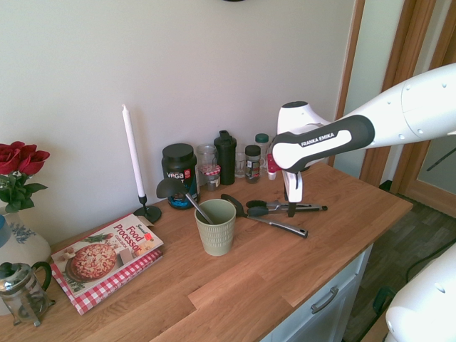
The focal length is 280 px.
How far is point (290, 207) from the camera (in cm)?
85.0
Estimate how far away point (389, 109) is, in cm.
47.7
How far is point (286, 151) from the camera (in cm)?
63.7
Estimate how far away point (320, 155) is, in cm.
58.0
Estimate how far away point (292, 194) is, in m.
0.770
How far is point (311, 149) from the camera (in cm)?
59.1
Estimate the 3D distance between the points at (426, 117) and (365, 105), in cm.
10.9
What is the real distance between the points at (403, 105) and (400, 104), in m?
0.006
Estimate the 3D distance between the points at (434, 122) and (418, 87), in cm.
6.0
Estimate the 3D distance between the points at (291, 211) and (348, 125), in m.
0.407
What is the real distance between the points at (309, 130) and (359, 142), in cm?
16.8
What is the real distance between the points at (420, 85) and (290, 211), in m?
0.509
